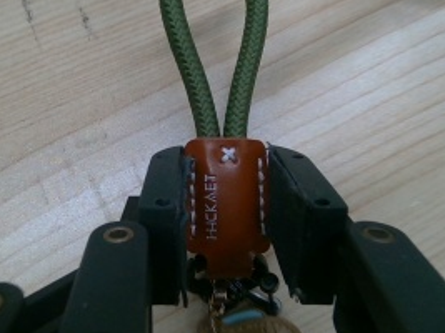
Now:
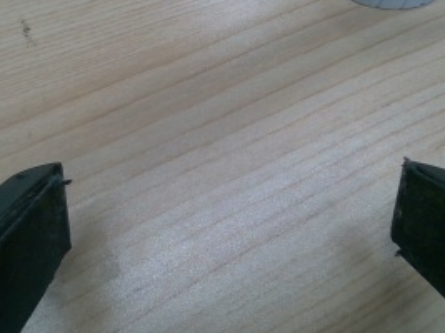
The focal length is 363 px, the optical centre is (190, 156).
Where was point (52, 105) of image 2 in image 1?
[121, 105]
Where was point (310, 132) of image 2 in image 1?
[353, 135]
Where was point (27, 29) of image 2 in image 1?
[86, 18]
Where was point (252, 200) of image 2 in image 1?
hidden
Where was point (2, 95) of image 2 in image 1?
[75, 94]
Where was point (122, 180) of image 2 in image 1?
hidden
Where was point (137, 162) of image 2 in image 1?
hidden
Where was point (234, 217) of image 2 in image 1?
hidden
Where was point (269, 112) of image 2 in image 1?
[317, 114]
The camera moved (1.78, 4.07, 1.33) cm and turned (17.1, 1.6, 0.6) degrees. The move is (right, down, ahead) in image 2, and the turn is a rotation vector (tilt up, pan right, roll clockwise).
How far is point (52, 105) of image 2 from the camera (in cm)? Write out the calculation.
Same point in image 1: (121, 105)
Lens distortion: small
Without the rotation = (121, 105) rotated by (-17.1, -1.6, -0.6) degrees = (110, 215)
Parallax in y = 215 - 105 = 110 px
Pixels from centre = 215 - 156 = 59 px
Depth = (focal length · move down - pixels from centre · move ahead) / parallax = (363 · 4.07 - 59 · 1.33) / 110 = (1477.41 - 78.47) / 110 = 1398.94 / 110 = 12.7 cm
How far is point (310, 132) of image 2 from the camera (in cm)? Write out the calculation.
Same point in image 1: (353, 135)
Lens distortion: small
Without the rotation = (353, 135) rotated by (-17.1, -1.6, -0.6) degrees = (345, 243)
Parallax in y = 243 - 132 = 111 px
Pixels from centre = 243 - 156 = 87 px
Depth = (focal length · move down - pixels from centre · move ahead) / parallax = (363 · 4.07 - 87 · 1.33) / 111 = (1477.41 - 115.71) / 111 = 1361.7 / 111 = 12.3 cm
